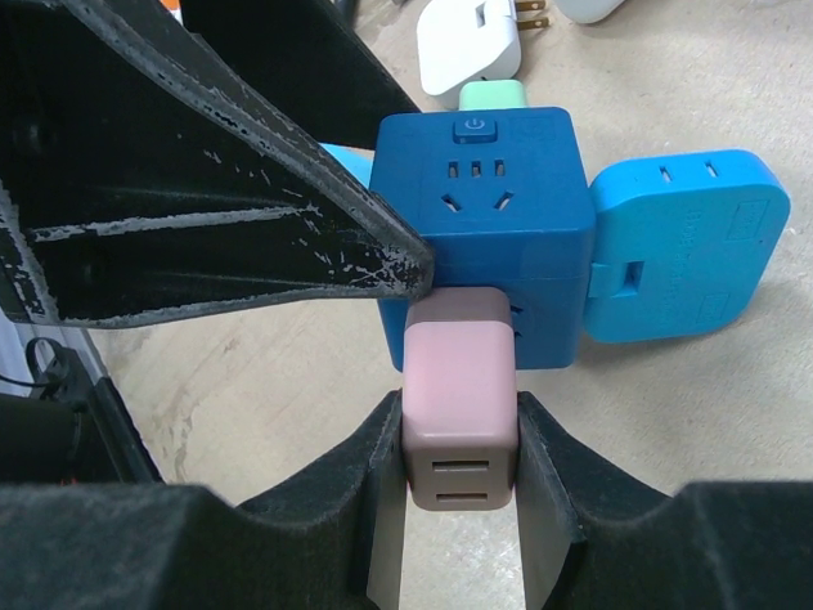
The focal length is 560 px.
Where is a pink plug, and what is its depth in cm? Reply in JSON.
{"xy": [461, 430], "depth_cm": 11.7}
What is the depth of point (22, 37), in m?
0.089
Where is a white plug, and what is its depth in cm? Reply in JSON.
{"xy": [468, 23], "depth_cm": 28.8}
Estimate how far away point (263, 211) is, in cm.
11.5
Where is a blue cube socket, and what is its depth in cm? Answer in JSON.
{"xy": [480, 179], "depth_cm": 14.8}
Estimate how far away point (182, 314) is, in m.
0.123
